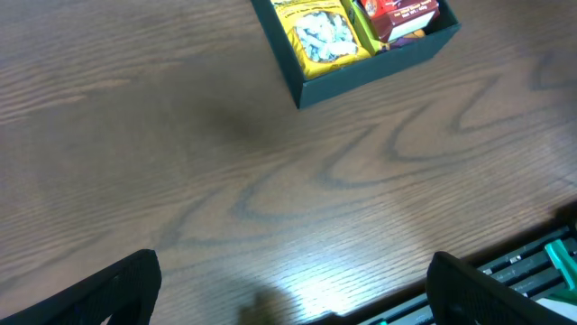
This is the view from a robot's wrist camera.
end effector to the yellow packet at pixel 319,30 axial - 34 centimeters
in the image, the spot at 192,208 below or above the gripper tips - above
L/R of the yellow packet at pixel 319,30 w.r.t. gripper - right
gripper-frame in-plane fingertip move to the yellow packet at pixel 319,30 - 4 centimeters right, 6 centimeters up
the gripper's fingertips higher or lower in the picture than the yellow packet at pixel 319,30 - lower
